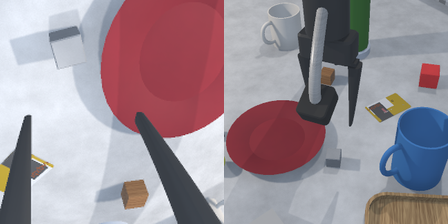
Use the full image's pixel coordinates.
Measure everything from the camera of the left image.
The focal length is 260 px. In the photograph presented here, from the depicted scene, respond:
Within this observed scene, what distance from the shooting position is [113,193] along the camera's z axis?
0.37 m

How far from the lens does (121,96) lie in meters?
0.25

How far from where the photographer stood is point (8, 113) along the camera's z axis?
25.1cm

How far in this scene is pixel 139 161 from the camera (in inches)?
13.33

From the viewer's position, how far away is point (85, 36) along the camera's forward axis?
22.3 centimetres
